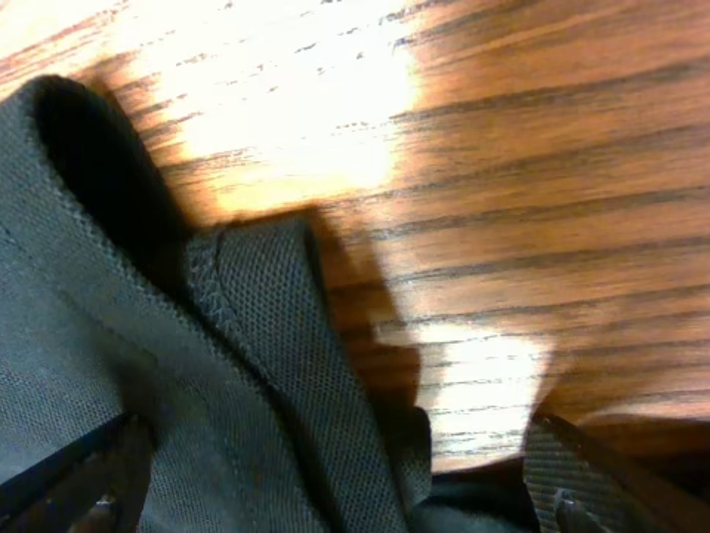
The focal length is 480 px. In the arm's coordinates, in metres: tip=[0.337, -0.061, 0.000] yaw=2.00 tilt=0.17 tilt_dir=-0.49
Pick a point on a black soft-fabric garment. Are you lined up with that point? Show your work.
Black soft-fabric garment: at (43, 332)
Going straight down, the gripper lands at: (336, 440)
Error right in the picture ≈ -0.051 m
Error up in the picture ≈ 0.025 m
Picture right, in the arm's axes = (cos(yaw), sin(yaw)) = (cos(2.00), sin(2.00)) = (-0.416, 0.909)
Picture up, in the arm's axes = (-sin(yaw), cos(yaw)) = (-0.909, -0.416)
Move = error right × picture right + error up × picture up = -0.051 × (-0.416, 0.909) + 0.025 × (-0.909, -0.416) = (-0.002, -0.057) m
Target = tip + move = (0.337, -0.061) + (-0.002, -0.057) = (0.335, -0.118) m
Length of the move = √((-0.002)² + (-0.057)²) = 0.057 m
Lined up (within 0.02 m)? 0.057 ≥ 0.02, so no
